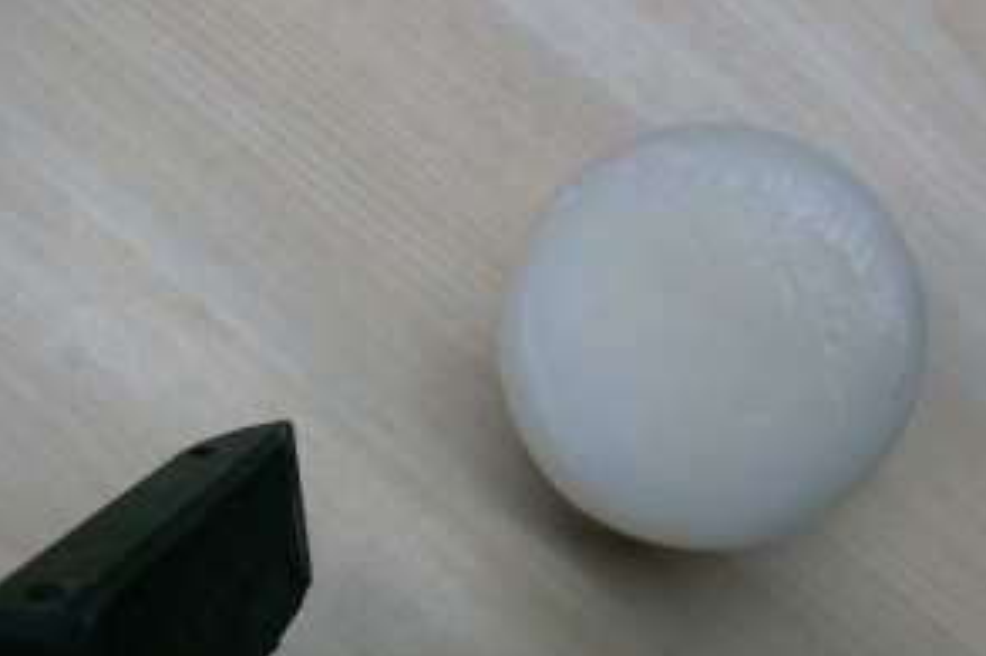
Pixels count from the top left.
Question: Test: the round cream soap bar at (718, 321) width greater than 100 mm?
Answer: No.

